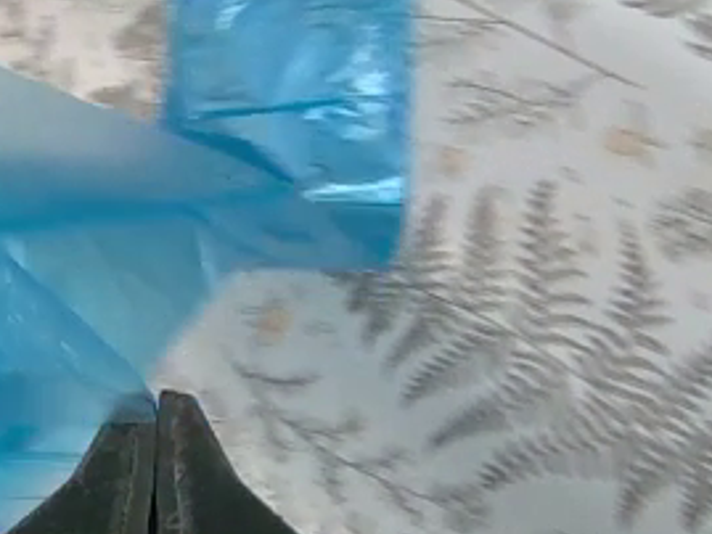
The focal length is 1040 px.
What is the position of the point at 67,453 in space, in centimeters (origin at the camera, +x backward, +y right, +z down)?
(-12.9, -3.7, 2.4)

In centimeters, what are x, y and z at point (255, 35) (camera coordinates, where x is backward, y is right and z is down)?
(-42.4, -4.1, -9.4)

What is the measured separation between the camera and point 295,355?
399 mm

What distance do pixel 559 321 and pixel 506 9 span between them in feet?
0.367

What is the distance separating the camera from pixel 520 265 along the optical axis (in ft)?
1.211

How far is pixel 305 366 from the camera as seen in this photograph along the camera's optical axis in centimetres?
39.7

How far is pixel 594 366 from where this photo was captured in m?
0.356

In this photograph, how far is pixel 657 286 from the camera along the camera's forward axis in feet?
1.152

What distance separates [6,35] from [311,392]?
9.28 inches

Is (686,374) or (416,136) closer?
(686,374)

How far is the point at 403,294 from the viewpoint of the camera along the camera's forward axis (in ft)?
1.264

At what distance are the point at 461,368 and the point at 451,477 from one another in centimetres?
3.8

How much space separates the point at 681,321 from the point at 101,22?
27.3cm

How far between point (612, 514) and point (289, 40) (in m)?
0.212

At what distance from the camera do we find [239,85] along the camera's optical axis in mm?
424

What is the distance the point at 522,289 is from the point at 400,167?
0.209 ft

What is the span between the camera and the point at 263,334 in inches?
15.98

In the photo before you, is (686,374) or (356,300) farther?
(356,300)

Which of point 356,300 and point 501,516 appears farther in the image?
point 356,300

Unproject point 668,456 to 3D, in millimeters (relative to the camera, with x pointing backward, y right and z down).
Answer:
(-343, 95, 59)

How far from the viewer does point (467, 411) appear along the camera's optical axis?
0.371m
